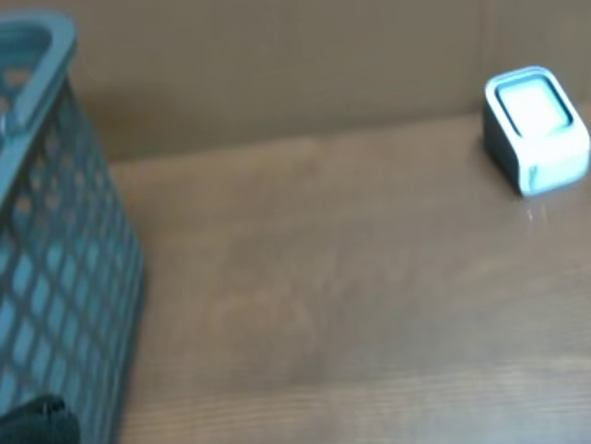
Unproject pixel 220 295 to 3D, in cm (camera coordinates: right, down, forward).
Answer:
(-7.8, 7.9, 58.6)

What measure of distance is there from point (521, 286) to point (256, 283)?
10.94 inches

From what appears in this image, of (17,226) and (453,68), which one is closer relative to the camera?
(17,226)

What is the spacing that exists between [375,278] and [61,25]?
362mm

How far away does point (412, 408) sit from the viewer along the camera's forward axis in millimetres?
457

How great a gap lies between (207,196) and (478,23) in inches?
15.64

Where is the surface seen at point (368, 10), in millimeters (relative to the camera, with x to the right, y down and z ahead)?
(88, -249, 629)

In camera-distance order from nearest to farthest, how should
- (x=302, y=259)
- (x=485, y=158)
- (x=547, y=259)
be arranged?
1. (x=547, y=259)
2. (x=302, y=259)
3. (x=485, y=158)

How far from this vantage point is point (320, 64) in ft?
2.249

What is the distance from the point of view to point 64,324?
0.400 meters

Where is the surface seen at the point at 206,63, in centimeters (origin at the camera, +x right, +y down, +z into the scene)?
(-11.0, -20.0, 69.6)

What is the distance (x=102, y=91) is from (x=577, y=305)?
0.629 metres

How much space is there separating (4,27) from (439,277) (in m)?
0.451

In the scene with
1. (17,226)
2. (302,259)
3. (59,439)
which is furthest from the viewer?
(302,259)

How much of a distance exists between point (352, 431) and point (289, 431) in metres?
0.055

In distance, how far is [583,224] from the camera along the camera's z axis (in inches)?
21.76

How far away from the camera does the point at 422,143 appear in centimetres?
69.1

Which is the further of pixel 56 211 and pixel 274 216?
pixel 274 216

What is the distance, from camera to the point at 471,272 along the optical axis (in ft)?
1.774

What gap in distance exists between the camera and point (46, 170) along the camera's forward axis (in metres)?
0.399

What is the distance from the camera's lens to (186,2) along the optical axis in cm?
64.0

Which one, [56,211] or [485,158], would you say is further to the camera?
[485,158]

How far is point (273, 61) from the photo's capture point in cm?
68.7
